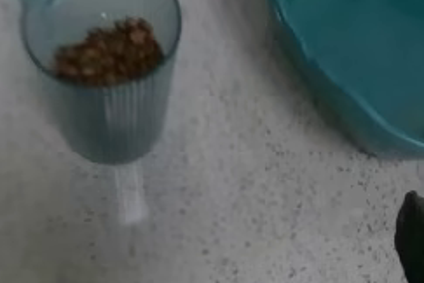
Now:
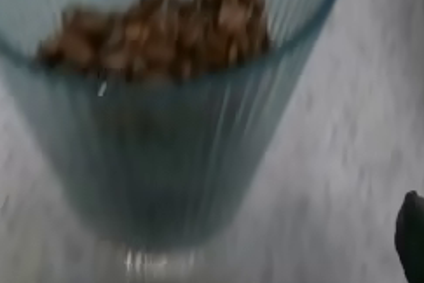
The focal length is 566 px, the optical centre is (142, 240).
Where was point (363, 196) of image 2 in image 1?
[224, 109]
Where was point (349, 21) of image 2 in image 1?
[196, 12]
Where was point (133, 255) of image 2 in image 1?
[114, 168]
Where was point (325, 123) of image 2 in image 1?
[196, 74]
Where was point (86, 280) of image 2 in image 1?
[93, 187]
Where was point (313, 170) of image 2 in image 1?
[195, 101]
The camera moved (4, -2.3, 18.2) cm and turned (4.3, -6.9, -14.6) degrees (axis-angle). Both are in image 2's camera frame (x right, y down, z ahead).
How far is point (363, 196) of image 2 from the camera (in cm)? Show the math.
Same point in image 1: (224, 109)
Lens distortion: small
Without the rotation = (224, 109) rotated by (-4.3, 6.9, 14.6) degrees = (319, 183)
Shift in x = 319 − 363 = -44 px
Pixels from centre = 319 − 142 = 177 px
Depth = (focal length × move right − pixels from centre × move ahead) / shift = (566 × 4 − 177 × 18.2) / (-44) = (2264 − 3221.4) / (-44) = -957.4 / (-44) = 21.8 cm
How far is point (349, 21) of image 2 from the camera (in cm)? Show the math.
Same point in image 1: (196, 12)
Lens distortion: small
Without the rotation = (196, 12) rotated by (-4.3, 6.9, 14.6) degrees = (314, 84)
Shift in y = 84 − 21 = 63 px
Pixels from centre = 84 − 240 = -156 px
Depth = (focal length × move down − pixels from centre × move ahead) / shift = (566 × (-2.3) − (-156) × 18.2) / 63 = (-1301.8 − (-2839.2)) / 63 = 1537.4 / 63 = 24.4 cm
